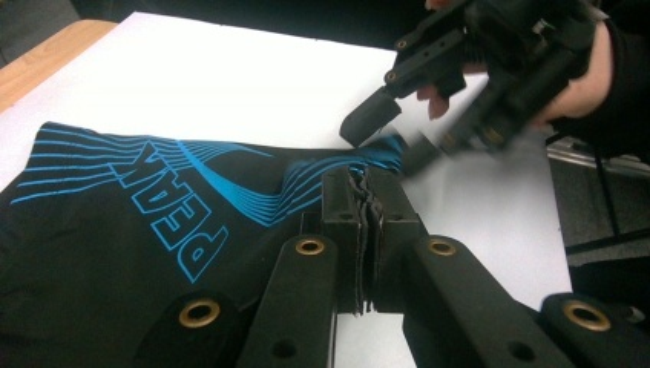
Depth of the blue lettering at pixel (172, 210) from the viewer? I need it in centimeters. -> Approximately 24.6 centimeters
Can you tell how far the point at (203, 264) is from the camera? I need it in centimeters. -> Approximately 22.0 centimeters
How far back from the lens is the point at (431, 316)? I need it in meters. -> Approximately 0.063 meters
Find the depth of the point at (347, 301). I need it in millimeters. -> Approximately 85 millimeters
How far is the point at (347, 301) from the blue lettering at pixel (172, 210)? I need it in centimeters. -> Approximately 20.0 centimeters
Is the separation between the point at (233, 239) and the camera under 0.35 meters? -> Yes
